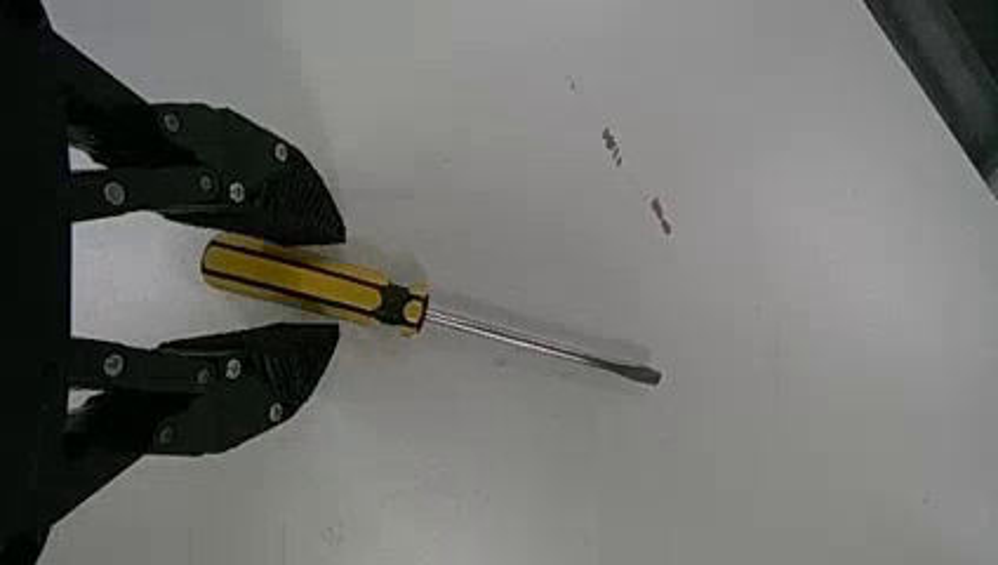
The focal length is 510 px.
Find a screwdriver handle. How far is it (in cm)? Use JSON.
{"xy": [257, 269], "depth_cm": 16.9}
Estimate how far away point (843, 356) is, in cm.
22.7
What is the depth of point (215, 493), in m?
0.188
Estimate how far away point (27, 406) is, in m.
0.082
